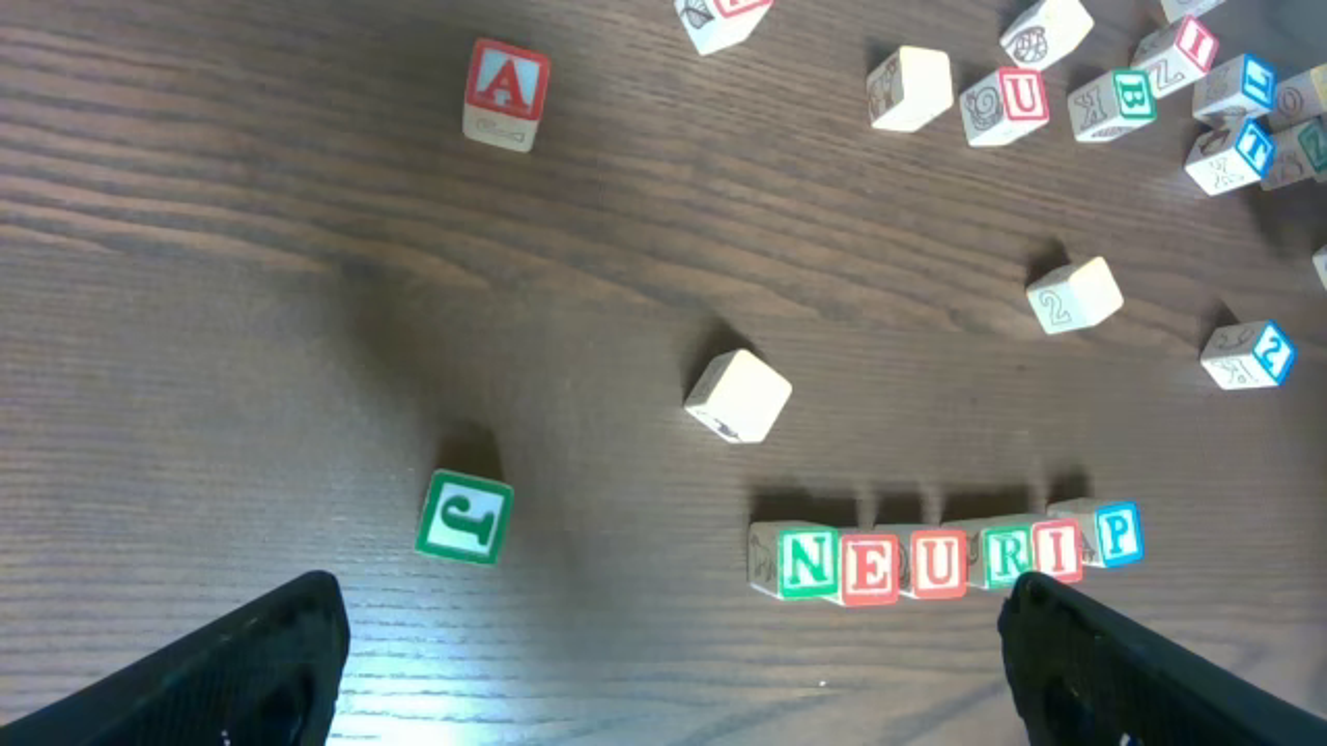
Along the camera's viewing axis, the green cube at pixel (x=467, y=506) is 248 millimetres out.
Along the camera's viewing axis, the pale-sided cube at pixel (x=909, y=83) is 334 millimetres out.
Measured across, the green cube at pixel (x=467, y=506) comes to 29 millimetres.
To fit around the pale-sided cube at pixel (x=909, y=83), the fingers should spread 42 millimetres.
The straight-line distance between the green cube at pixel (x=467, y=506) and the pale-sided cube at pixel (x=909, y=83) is 287 millimetres.
